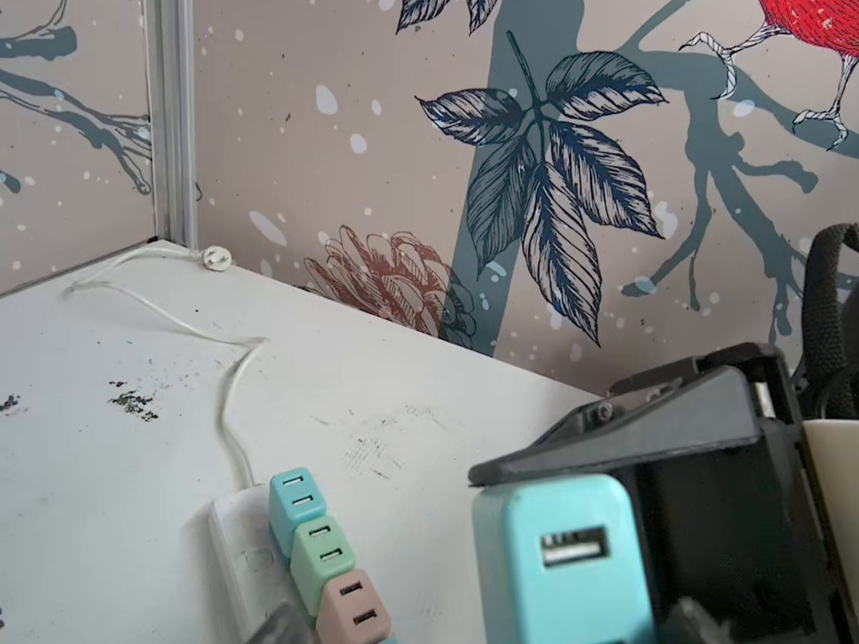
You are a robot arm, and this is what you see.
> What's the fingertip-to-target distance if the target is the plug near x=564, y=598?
approx. 0.7in
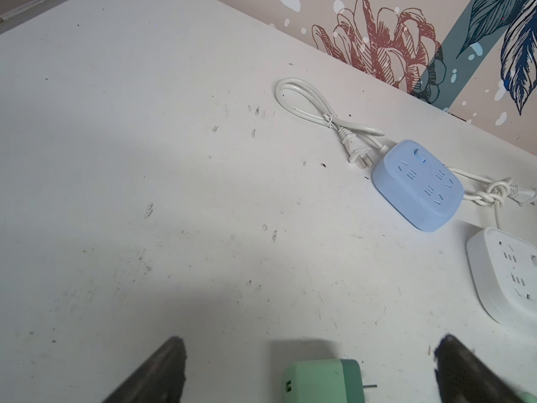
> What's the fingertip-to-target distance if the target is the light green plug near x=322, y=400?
approx. 3.7in
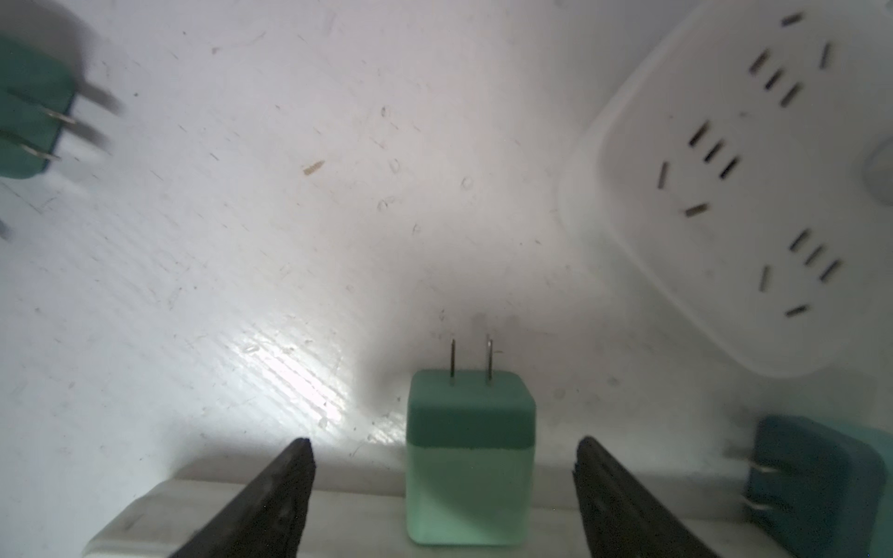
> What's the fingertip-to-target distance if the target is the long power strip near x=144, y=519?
approx. 3.8in
